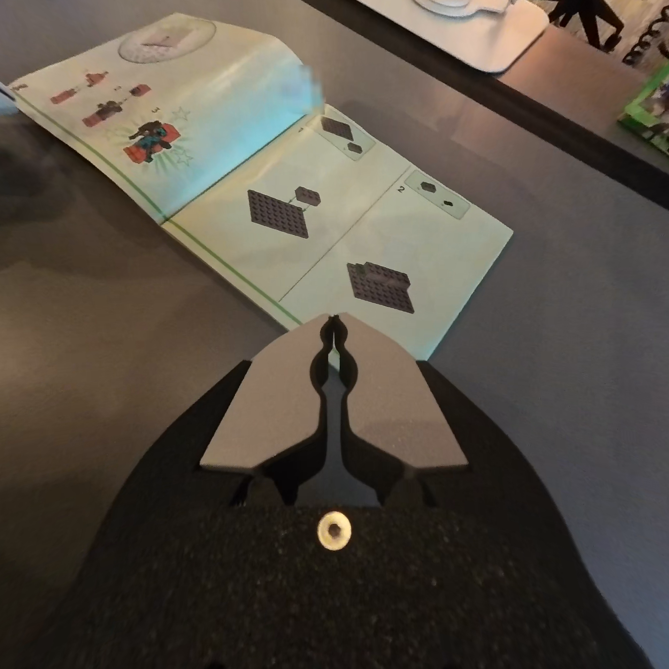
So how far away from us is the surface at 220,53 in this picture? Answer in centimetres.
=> 22.7 centimetres
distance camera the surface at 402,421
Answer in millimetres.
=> 75 millimetres
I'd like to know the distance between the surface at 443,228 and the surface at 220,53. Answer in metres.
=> 0.229 metres
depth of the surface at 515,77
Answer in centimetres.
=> 29.3 centimetres
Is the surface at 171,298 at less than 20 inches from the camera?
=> yes
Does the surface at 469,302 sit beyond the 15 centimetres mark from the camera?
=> yes
